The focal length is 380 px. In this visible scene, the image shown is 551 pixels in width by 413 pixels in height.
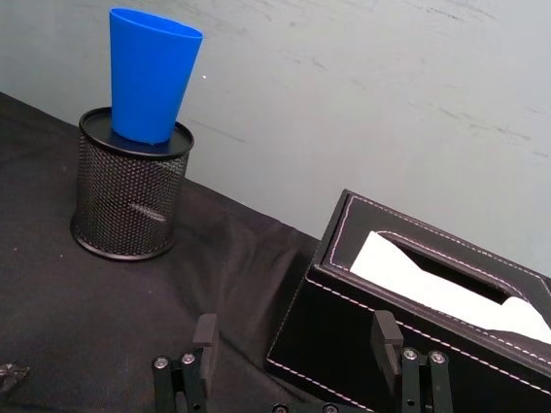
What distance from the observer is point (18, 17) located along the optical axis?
0.767 metres

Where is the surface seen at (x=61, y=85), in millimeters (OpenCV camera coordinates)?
(-462, -263, 806)

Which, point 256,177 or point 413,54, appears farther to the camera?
point 256,177

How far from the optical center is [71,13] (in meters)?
0.730

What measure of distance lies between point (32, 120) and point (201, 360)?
43.0 cm

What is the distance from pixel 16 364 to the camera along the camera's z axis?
211 millimetres

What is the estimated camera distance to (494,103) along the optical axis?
589mm

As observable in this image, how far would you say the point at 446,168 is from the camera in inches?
25.48

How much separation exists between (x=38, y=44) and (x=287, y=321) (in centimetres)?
84.9

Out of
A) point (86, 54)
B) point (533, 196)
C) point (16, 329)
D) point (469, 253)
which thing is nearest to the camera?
point (16, 329)

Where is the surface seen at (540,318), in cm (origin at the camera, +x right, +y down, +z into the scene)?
(16.6, 7.0, 24.2)

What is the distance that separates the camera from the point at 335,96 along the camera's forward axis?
652 mm

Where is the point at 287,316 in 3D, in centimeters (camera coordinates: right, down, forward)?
(0.7, 6.8, 23.8)

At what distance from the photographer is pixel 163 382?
129 millimetres

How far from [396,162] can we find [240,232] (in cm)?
38.7

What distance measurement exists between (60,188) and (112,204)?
0.118 m

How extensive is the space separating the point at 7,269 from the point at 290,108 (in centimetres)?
52.0

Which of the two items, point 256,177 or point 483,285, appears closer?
point 483,285

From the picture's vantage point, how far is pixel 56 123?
0.455m

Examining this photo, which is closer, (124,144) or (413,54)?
(124,144)

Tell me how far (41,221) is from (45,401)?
0.530 ft

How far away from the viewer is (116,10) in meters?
0.253

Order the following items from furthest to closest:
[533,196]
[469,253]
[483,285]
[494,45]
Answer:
[533,196], [494,45], [469,253], [483,285]
